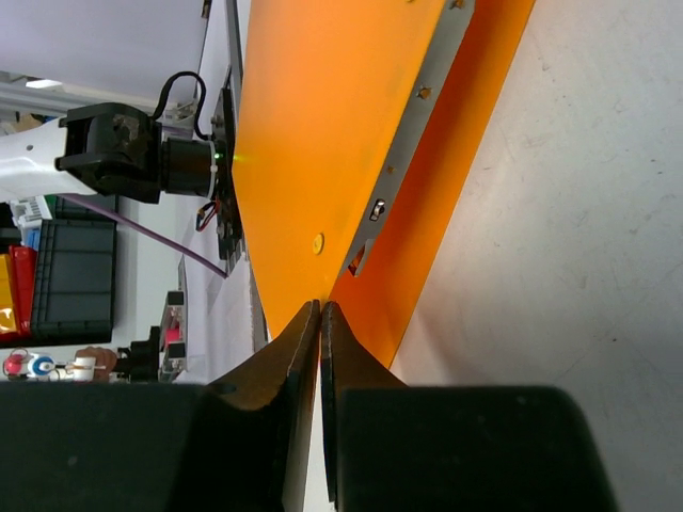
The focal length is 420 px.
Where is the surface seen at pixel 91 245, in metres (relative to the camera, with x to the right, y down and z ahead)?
(-1.263, -0.083, 2.088)

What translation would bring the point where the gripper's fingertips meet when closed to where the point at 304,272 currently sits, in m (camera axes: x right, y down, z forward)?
(-0.009, -0.012, 0.021)

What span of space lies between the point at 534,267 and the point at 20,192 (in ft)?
1.631

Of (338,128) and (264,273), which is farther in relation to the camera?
(264,273)

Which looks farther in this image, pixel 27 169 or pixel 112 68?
pixel 112 68

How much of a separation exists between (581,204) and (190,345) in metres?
0.778

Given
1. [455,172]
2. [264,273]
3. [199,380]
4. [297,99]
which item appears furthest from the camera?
[199,380]

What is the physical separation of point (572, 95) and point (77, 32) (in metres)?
0.750

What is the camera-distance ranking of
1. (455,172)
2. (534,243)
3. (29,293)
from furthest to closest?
(29,293) → (455,172) → (534,243)

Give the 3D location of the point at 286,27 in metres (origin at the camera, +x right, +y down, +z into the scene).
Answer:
(-0.031, -0.132, 0.232)

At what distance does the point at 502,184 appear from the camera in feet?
0.394

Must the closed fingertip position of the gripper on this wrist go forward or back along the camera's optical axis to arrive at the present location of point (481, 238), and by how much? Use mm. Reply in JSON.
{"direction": "back", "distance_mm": 23}

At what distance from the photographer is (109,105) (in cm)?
39.8

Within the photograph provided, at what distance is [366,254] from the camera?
0.144 metres

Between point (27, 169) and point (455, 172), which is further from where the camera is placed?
point (27, 169)

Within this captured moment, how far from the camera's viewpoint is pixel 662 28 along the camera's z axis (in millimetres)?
84

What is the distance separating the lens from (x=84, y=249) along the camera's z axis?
6.755 ft

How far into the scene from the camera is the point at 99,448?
0.101 feet

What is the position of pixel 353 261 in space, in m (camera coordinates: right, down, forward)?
(0.004, 0.000, 0.146)

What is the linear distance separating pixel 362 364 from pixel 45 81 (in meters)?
0.828

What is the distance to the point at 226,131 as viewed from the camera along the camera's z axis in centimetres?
46.2

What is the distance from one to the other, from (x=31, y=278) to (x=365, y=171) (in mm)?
2229

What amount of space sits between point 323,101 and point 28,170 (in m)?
0.369

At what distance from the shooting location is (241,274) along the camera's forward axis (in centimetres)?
40.7

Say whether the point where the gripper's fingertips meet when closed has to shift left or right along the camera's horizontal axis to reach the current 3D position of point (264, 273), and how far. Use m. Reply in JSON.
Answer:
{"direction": "left", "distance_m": 0.035}

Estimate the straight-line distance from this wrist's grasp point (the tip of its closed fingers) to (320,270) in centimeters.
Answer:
1.5

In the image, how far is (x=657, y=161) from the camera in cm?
8.4
